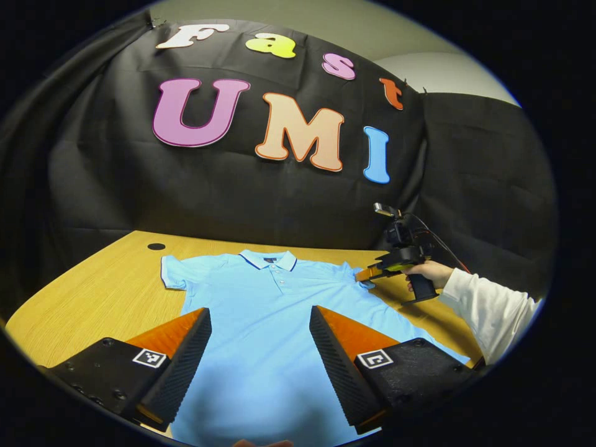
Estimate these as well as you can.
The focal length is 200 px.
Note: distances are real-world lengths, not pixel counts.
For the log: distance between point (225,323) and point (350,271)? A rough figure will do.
387 mm
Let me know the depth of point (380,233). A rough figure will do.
851 mm
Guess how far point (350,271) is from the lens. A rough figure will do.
536 mm
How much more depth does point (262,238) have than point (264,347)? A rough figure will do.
468 mm
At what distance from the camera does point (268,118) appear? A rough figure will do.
588 mm
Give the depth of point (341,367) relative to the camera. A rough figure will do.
74 mm
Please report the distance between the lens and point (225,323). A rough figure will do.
243 mm
